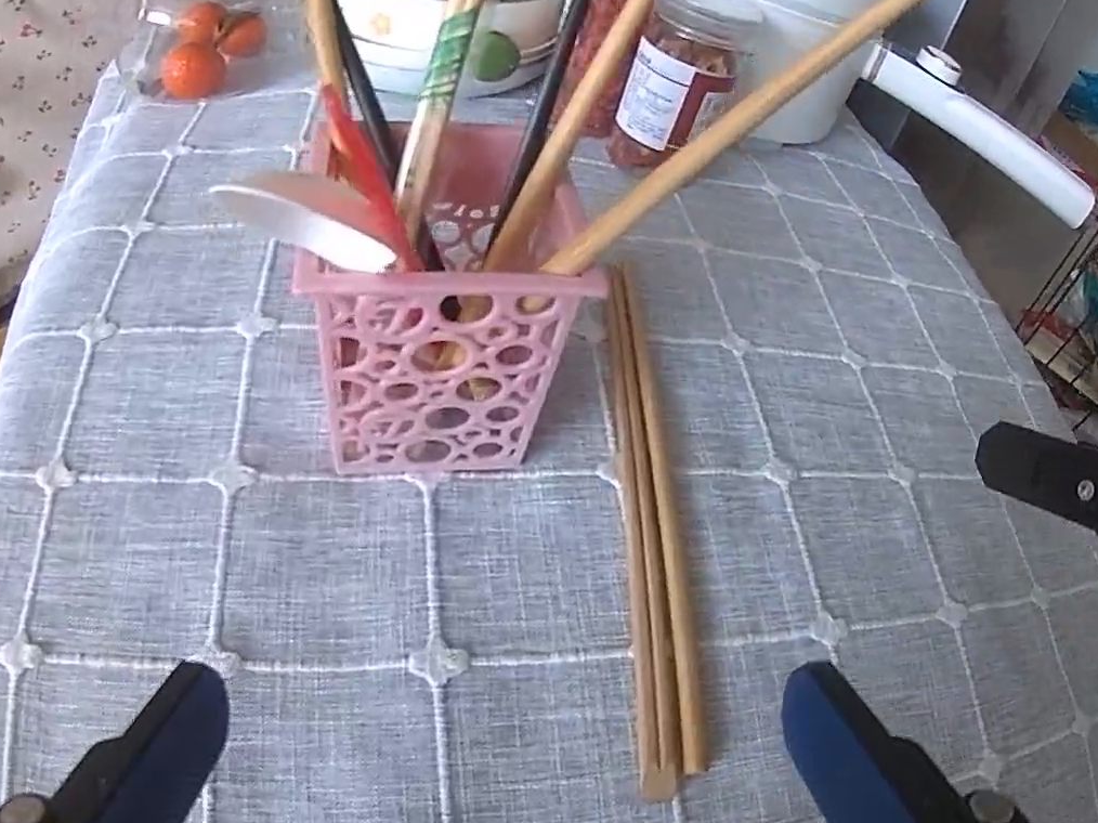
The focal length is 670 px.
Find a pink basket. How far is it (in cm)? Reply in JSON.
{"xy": [402, 414], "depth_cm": 20.1}
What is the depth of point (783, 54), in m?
0.320
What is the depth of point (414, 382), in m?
0.187
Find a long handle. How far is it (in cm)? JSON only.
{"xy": [667, 179], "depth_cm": 13.2}
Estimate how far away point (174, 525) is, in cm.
20.8
